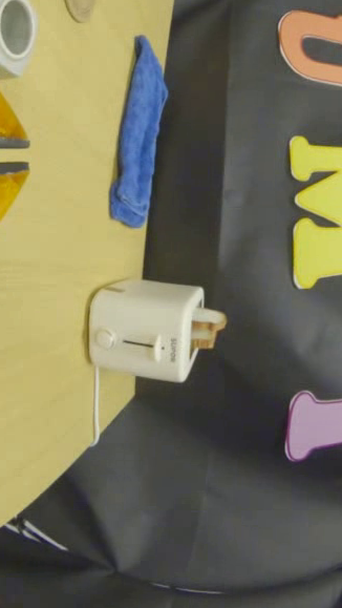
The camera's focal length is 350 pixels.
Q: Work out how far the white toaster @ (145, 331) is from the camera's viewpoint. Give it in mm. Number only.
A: 507
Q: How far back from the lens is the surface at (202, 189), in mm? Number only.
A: 765
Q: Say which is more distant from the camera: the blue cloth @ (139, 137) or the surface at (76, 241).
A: blue cloth @ (139, 137)
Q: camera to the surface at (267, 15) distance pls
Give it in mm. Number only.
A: 745
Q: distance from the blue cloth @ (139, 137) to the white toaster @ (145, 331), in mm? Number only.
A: 360
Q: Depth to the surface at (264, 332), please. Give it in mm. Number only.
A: 711
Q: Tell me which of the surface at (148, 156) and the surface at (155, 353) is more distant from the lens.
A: surface at (148, 156)
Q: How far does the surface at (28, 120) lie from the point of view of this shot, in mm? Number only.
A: 292
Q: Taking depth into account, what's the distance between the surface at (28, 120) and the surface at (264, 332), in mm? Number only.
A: 623
